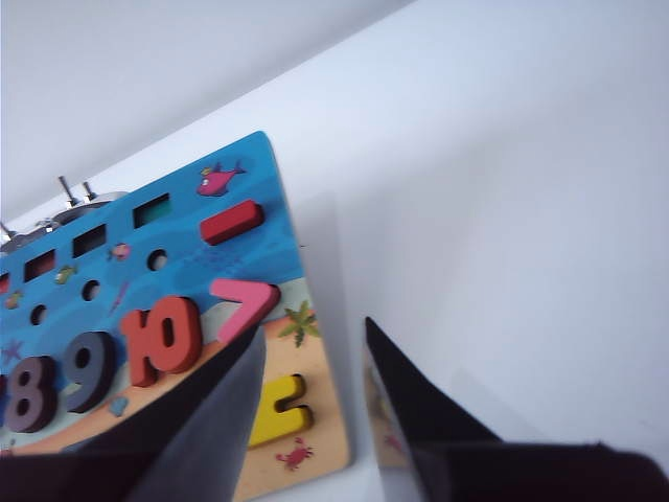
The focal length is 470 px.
- line length the spot at <342, 290> to the spot at <164, 328> (cm): 9.5
- the spot at <566, 398> depth estimate (cm): 17.8
- the spot at <164, 328> camera range (cm): 24.1
- farther one between the spot at <493, 371> and the spot at <390, 226>: spot at <390, 226>
- camera range to the spot at <342, 290> (cm): 26.5
- farther object (the spot at <178, 191> | the spot at <74, 113>): spot at <74, 113>
- point-to-point distance the spot at <74, 113>–the spot at <390, 226> (cm): 41.8
